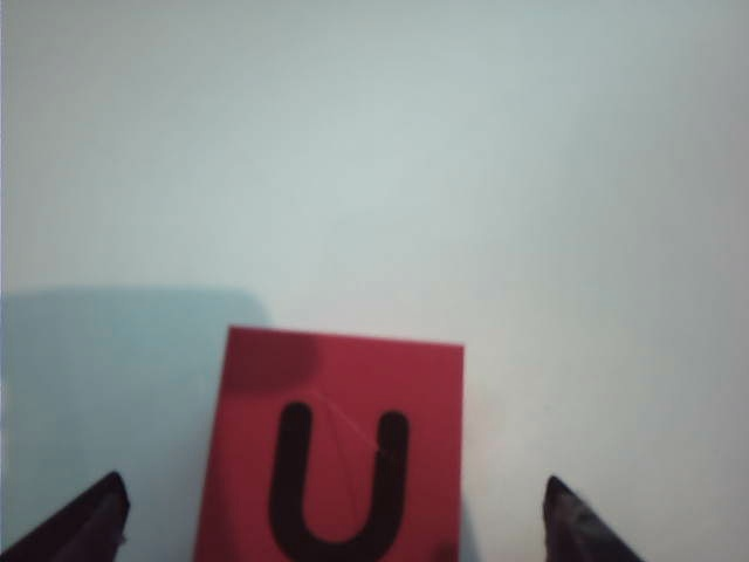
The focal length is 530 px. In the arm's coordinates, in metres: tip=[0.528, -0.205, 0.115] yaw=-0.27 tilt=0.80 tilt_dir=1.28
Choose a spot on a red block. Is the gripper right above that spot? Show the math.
Red block: at (334, 450)
Where the gripper would land: (335, 490)
Gap right in the image ≈ -0.001 m
Gap up in the image ≈ 0.008 m
Image right, in the arm's axes = (cos(yaw), sin(yaw)) = (cos(-0.27), sin(-0.27)) = (0.964, -0.267)
Image up, in the arm's axes = (-sin(yaw), cos(yaw)) = (0.267, 0.964)
Move = gap right × image right + gap up × image up = -0.001 × (0.964, -0.267) + 0.008 × (0.267, 0.964) = (0.001, 0.008) m
Goal = tip + move = (0.528, -0.205) + (0.001, 0.008) = (0.529, -0.197) m
Distance to move = √(0.001² + 0.008²) = 0.008 m
Lined up (within 0.02 m)? 0.008 < 0.02, so yes
